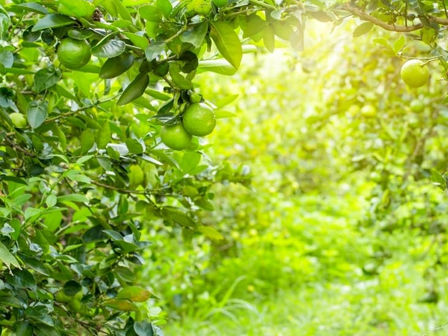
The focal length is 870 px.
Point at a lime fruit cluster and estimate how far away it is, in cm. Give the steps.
Position in the image: (189, 126)
Edges: (164, 144), (213, 110)
Size in pixels = √((213 − 164)² + (144 − 110)²) = 60 px
Physical size ≈ 8.2 cm
Depth = focal length × physical size / size in pixels = 870 × 8.2 / 60 = 118.9 cm
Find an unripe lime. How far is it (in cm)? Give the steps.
Position in the image: (199, 119)
Edges: (187, 107), (210, 132)
Size in pixels = √((210 − 187)² + (132 − 107)²) = 34 px
Physical size ≈ 4.7 cm
Depth = focal length × physical size / size in pixels = 870 × 4.7 / 34 = 120.3 cm
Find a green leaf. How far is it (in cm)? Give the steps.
Position in the image: (227, 42)
Edges: (215, 21), (238, 67)
Size in pixels = √((238 − 215)² + (67 − 21)²) = 51 px
Physical size ≈ 7.0 cm
Depth = focal length × physical size / size in pixels = 870 × 7.0 / 51 = 119.4 cm
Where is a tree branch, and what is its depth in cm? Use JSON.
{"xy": [430, 18], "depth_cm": 128.4}
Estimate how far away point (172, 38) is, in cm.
114.0
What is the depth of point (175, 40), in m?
1.17
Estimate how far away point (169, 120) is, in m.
1.23
